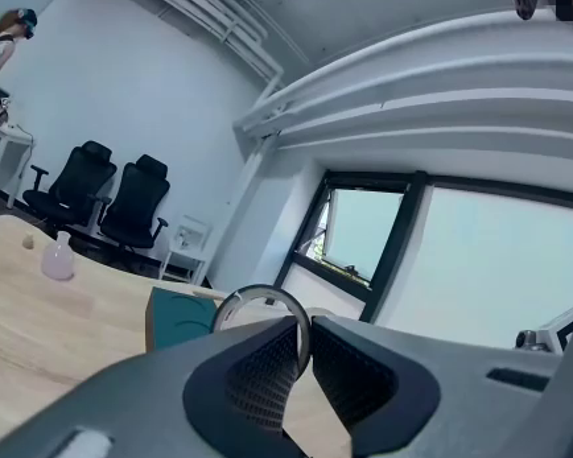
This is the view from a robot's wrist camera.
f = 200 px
How far off is the point at column 387, row 83 from the point at column 152, row 127?
A. 2.3 metres B. 4.1 metres
A
please estimate depth for the point at column 342, row 258
A. 3.8 metres B. 1.8 metres
B
Give me the direct distance from the point at column 185, row 247 to the point at column 229, row 240. Roughly is fine.
0.5 metres
Give me the depth of the point at column 152, row 127.
A. 1.9 metres B. 3.6 metres
A
Not the pixel distance, the real one: how far is the point at column 176, row 198 from the point at column 342, row 258?
A. 3.9 metres B. 2.0 metres
B
